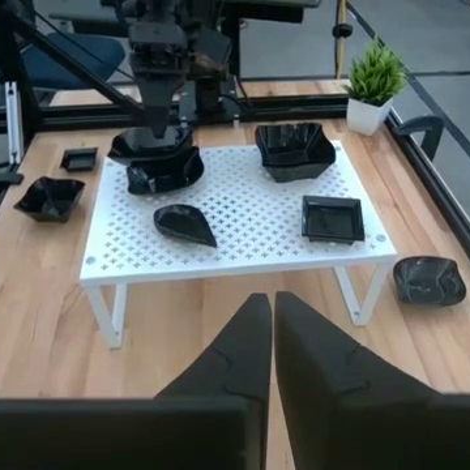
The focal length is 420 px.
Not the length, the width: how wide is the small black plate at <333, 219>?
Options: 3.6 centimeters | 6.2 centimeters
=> 6.2 centimeters
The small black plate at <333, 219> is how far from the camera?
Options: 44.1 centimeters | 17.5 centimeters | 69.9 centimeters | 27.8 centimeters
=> 44.1 centimeters
